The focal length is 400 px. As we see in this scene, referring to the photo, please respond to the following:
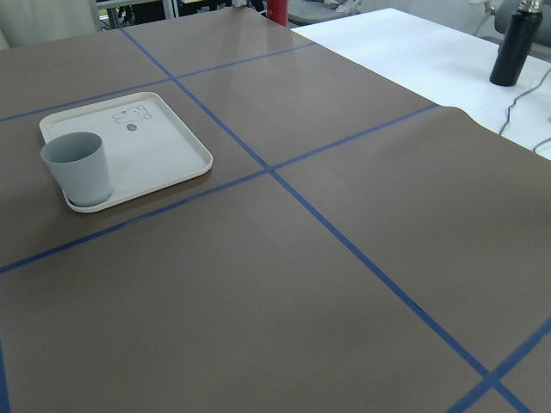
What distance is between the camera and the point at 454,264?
48.6cm

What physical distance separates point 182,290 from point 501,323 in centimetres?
35.3

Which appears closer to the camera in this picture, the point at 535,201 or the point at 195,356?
the point at 195,356

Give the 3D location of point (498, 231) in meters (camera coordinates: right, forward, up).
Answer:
(0.295, 0.529, -0.034)

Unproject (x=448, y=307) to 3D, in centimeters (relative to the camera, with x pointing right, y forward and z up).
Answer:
(19.1, 44.1, -11.4)

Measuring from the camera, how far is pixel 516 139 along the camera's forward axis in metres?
0.897

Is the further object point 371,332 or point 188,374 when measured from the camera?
point 371,332

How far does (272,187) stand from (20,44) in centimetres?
145.6

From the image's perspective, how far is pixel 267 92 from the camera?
2.743 feet

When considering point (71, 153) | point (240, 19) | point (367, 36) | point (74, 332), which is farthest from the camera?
point (367, 36)

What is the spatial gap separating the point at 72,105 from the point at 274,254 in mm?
563

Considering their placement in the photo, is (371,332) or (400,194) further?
(400,194)

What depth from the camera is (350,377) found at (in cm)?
38.2

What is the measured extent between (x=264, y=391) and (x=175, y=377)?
0.286 ft

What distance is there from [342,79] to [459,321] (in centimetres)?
61.0

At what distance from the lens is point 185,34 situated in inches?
43.13

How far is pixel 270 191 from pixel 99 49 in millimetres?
719

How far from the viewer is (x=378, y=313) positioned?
0.435 meters

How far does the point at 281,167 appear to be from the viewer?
0.638 metres

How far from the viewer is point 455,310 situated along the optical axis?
438mm

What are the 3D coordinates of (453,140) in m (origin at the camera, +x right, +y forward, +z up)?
(0.309, 0.696, 0.113)

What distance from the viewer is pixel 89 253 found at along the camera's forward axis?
501 millimetres

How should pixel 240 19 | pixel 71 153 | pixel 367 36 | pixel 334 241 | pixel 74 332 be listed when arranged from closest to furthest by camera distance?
1. pixel 74 332
2. pixel 334 241
3. pixel 71 153
4. pixel 240 19
5. pixel 367 36
